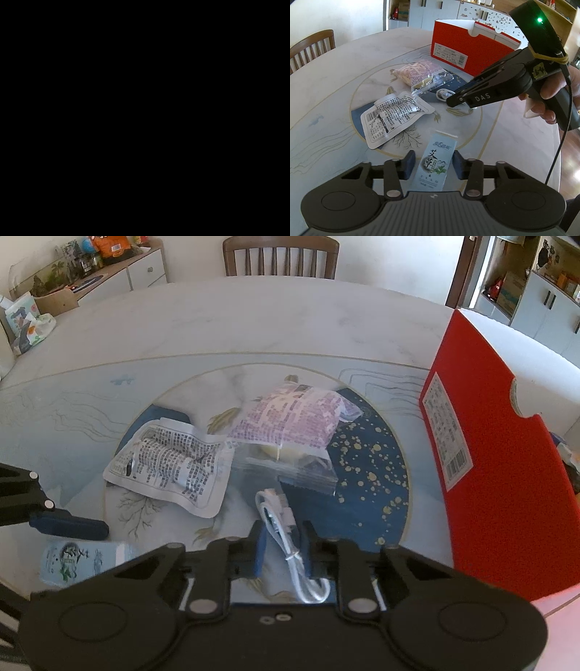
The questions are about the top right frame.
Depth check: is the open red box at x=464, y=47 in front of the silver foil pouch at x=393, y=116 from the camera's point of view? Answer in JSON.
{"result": false}
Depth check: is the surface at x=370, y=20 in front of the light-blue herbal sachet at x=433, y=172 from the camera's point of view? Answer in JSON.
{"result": false}
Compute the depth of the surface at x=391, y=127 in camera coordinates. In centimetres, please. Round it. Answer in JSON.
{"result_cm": 18}
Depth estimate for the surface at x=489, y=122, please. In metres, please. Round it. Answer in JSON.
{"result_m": 0.22}
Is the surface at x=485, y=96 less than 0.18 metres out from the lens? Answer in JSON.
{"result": true}
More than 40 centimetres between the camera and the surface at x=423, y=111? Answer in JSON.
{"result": false}
